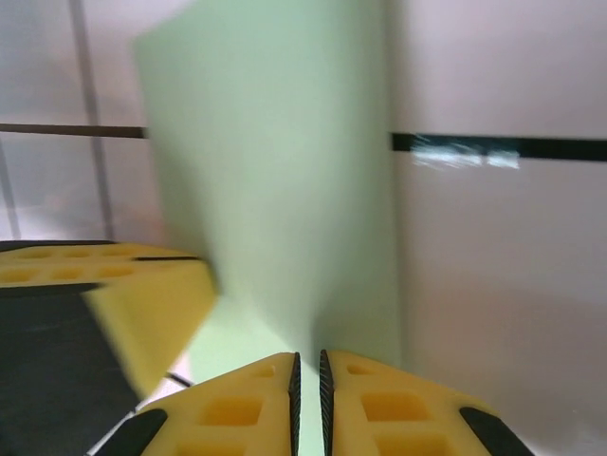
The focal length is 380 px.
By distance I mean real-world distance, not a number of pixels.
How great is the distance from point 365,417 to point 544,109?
63 mm

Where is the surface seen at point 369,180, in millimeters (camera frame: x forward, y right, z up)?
(87, 15, 12)

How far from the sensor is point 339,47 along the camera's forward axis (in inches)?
3.29

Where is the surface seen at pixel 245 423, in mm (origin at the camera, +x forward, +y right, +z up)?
(70, -11, -36)

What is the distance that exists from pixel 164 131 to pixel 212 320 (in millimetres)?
67

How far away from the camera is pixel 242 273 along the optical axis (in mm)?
118

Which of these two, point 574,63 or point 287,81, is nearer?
point 574,63

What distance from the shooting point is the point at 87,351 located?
94 millimetres

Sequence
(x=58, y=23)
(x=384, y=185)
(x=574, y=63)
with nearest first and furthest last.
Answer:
(x=574, y=63) < (x=384, y=185) < (x=58, y=23)

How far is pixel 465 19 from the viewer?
7.1 cm

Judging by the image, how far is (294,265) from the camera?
10.5 cm

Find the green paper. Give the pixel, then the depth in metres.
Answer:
(276, 190), 0.102 metres

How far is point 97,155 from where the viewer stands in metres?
0.15

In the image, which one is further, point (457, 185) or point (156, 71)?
point (156, 71)

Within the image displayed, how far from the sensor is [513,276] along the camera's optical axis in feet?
0.25

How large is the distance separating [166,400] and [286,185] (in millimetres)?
57

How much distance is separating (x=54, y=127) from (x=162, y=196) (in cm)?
7.5

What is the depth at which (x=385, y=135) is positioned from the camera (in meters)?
0.08
